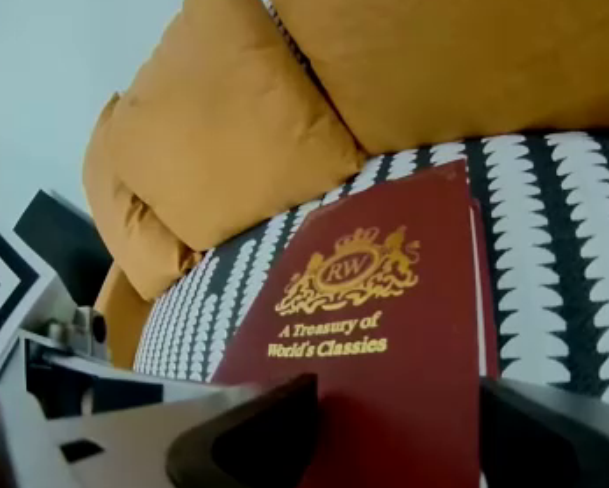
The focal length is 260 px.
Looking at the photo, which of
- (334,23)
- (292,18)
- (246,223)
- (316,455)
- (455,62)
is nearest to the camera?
(316,455)

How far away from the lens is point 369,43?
225 millimetres

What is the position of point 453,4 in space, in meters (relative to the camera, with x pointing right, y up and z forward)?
(0.100, 0.195, 0.145)

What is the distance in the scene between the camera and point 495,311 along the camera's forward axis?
0.149m

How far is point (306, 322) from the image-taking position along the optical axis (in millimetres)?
133

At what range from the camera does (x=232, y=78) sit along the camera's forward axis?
12.27 inches

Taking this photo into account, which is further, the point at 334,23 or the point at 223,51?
the point at 223,51

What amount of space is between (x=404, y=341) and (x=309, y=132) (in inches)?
12.21

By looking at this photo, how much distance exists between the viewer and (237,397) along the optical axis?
0.072m

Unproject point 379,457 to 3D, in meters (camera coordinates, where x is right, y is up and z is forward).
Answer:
(0.019, -0.070, 0.071)

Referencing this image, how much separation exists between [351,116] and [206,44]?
20.3 centimetres

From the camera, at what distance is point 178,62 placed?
0.314 metres

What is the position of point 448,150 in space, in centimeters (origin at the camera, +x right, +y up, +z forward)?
(15.8, 11.1, 26.2)

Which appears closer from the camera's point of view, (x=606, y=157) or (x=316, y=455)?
(x=316, y=455)

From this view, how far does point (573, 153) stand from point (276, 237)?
0.416 meters

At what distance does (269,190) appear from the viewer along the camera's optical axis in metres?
0.434

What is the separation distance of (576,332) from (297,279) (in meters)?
0.179

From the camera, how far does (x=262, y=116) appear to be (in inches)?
13.29

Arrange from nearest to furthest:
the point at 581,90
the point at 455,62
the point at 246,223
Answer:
the point at 581,90 → the point at 455,62 → the point at 246,223

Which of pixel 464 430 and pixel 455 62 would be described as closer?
pixel 464 430

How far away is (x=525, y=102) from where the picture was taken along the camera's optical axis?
6.42 inches

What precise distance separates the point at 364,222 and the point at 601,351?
17.0cm

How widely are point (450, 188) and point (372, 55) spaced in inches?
7.74
